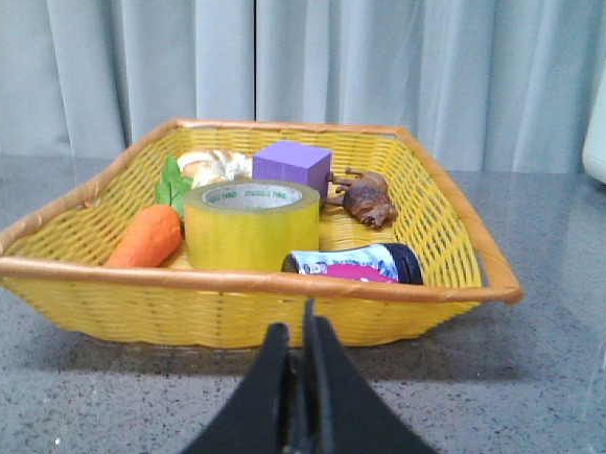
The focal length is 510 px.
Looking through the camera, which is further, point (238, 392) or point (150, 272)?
point (150, 272)

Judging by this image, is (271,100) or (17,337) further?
(271,100)

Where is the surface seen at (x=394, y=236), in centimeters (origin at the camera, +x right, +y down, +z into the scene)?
(8.2, 0.8, 46.6)

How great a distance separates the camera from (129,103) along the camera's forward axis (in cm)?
75.6

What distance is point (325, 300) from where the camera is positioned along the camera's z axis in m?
0.26

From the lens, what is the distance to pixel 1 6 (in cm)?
70.8

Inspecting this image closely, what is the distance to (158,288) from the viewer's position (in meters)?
0.26

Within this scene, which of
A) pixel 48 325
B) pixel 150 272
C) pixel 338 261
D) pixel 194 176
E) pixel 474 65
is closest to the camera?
pixel 150 272

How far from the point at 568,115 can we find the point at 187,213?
58.8 centimetres

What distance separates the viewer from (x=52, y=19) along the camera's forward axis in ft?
2.31

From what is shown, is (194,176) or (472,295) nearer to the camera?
(472,295)

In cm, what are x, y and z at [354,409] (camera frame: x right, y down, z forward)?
(0.8, 2.7, 7.8)

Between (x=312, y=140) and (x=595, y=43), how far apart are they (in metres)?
0.41

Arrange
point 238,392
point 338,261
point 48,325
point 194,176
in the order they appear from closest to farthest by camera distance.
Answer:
point 238,392
point 338,261
point 48,325
point 194,176

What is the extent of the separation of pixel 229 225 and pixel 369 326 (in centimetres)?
13.5

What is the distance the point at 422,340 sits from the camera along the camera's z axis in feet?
1.07

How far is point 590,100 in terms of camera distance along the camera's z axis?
722 millimetres

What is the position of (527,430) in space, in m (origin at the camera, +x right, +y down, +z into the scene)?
(0.108, 0.098, 0.255)

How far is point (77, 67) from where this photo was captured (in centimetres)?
72.9

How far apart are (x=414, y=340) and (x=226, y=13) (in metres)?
0.55

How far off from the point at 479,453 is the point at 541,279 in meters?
0.22

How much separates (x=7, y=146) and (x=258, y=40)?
1.381ft

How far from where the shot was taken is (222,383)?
281mm
